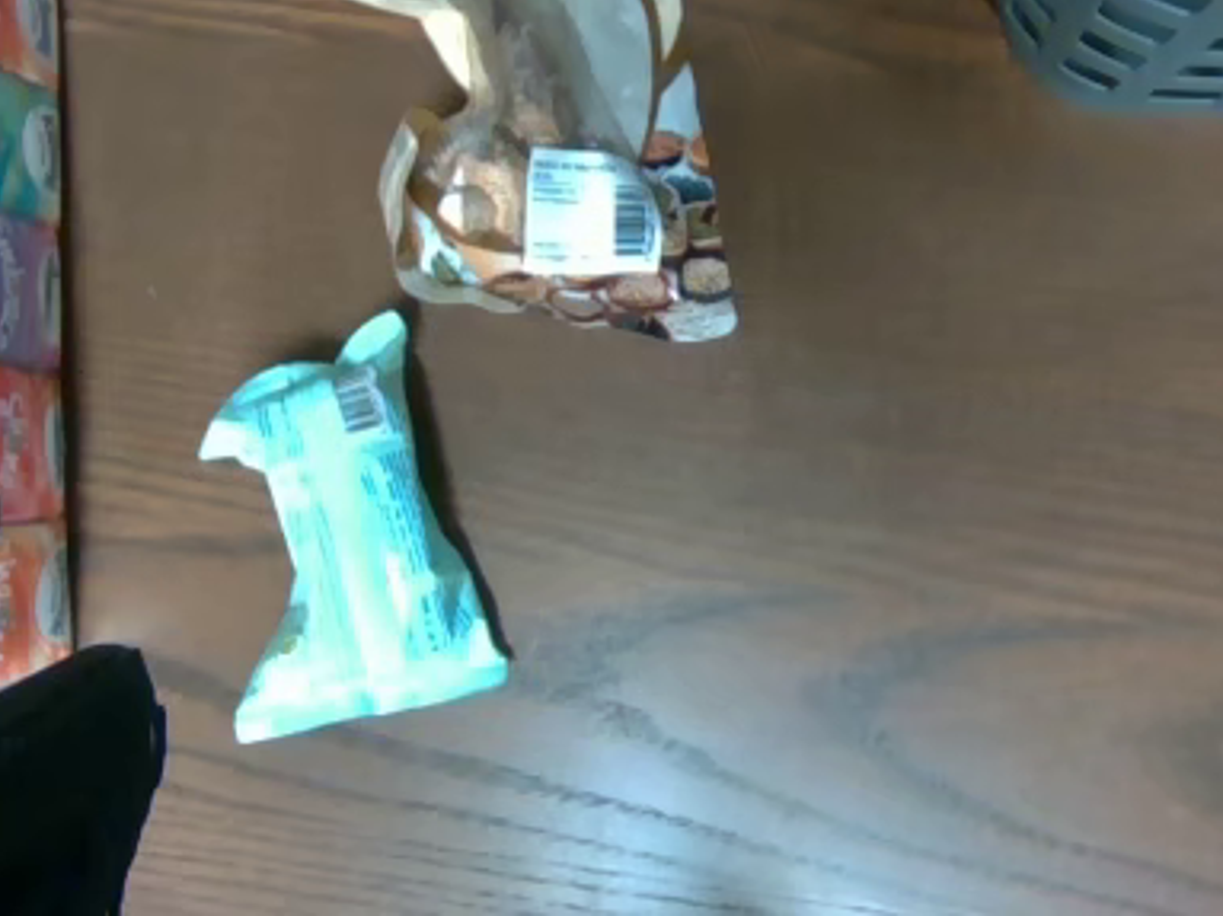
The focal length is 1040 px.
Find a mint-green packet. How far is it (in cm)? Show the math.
Position in the image: (381, 649)
Endpoints: (271, 368), (375, 713)
Size in pixels = sqrt((375 - 271)^2 + (713 - 368)^2) = 360 px
Real size ≈ 11.8 cm
Distance from the camera = focal length * real size / size in pixels = 1040 * 11.8 / 360 = 34.1 cm
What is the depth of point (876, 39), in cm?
36.8
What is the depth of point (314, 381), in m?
0.336
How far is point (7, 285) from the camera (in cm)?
35.0
